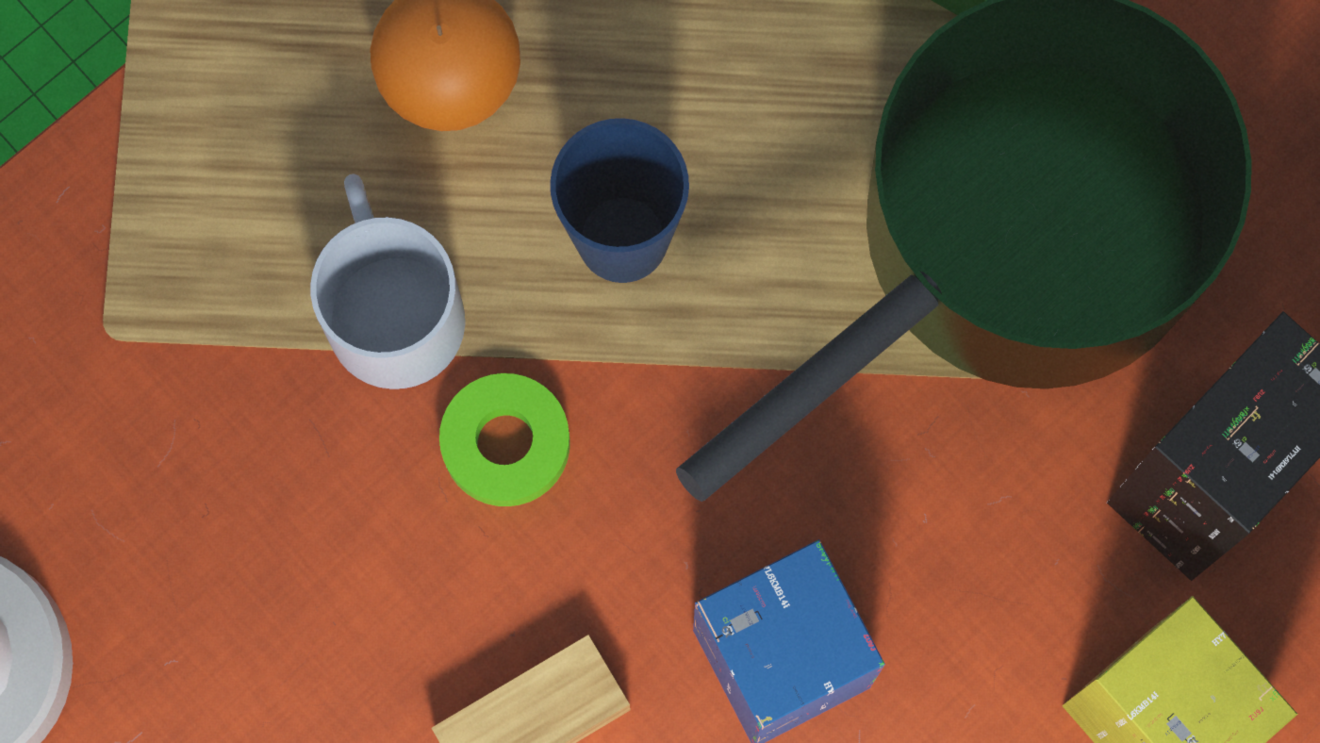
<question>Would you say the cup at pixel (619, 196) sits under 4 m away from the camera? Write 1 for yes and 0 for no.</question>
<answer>1</answer>
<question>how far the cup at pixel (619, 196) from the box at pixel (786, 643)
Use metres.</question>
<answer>approx. 0.30 m</answer>
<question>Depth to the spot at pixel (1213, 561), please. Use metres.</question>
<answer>approx. 1.55 m</answer>
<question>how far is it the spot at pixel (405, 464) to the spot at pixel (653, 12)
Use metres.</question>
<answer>approx. 0.30 m</answer>
